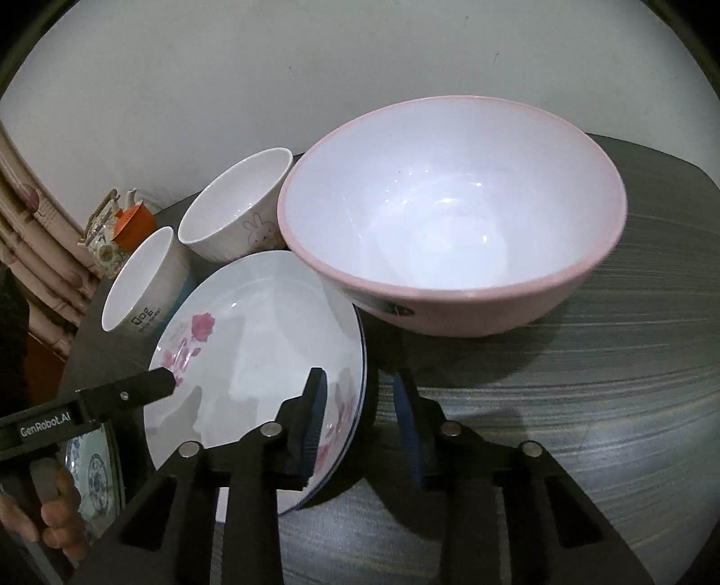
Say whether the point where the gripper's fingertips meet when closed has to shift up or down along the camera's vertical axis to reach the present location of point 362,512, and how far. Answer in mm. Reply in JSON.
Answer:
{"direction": "down", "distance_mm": 67}

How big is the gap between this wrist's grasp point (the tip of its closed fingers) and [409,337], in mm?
41

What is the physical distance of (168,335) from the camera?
18.3 cm

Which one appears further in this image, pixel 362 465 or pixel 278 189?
pixel 278 189

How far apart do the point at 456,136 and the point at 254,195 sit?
18.7 cm

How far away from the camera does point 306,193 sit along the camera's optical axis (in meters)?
0.13

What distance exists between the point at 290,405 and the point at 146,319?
17.7 centimetres

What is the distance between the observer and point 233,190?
0.23 meters

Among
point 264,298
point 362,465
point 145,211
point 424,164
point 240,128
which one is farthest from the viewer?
point 145,211

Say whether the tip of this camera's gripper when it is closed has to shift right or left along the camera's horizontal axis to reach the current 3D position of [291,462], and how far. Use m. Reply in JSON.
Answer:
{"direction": "left", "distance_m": 0.020}

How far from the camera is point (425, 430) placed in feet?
0.25

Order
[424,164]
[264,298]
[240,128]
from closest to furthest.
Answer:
[424,164] → [264,298] → [240,128]

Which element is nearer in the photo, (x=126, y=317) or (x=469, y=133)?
(x=469, y=133)

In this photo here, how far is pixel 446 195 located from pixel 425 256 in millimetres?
48

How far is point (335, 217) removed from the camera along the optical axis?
149 millimetres

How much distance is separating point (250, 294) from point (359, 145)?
0.414ft

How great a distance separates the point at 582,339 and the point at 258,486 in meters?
0.16

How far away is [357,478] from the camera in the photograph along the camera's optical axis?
4.76 inches

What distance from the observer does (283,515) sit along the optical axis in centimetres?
11.8

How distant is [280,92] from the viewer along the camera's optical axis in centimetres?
25.7

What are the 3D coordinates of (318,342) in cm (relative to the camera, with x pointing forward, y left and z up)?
(15.7, 2.3, -2.1)

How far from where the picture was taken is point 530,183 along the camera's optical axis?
0.13 metres

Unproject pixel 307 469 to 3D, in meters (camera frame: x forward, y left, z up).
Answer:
(0.068, 0.015, -0.046)

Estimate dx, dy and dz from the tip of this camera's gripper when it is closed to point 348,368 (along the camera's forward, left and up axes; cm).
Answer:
(0.7, 0.7, 0.5)

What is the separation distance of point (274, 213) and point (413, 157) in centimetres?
10.5

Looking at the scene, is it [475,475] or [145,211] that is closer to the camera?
[475,475]

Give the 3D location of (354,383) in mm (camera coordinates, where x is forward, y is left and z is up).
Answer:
(127, 2, -37)
